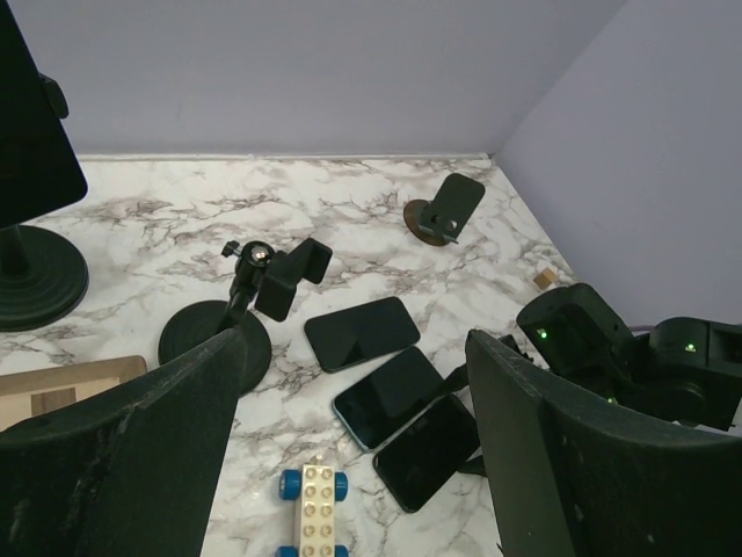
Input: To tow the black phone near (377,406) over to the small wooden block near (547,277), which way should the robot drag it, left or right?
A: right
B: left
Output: A
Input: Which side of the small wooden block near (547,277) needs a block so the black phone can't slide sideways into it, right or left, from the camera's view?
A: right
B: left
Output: B
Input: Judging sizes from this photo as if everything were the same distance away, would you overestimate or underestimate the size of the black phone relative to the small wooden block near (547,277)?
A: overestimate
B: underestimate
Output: A
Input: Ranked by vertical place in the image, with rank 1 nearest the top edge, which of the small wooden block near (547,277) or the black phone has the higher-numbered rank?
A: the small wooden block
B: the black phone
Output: B
